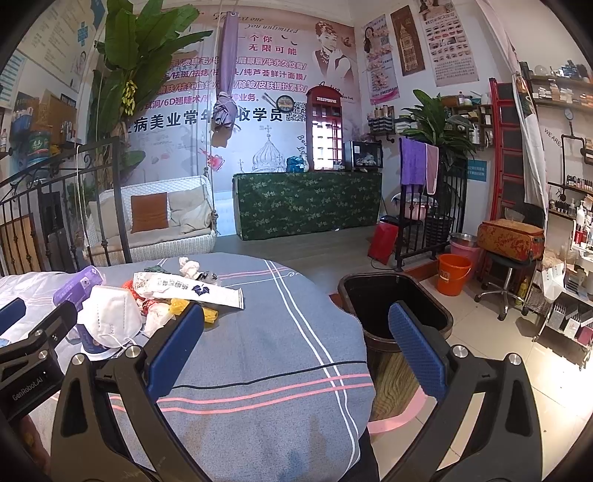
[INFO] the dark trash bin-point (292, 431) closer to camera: point (292, 431)
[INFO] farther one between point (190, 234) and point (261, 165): point (261, 165)
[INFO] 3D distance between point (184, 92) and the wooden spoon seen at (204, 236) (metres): wooden spoon not found
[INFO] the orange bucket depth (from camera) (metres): 1.35
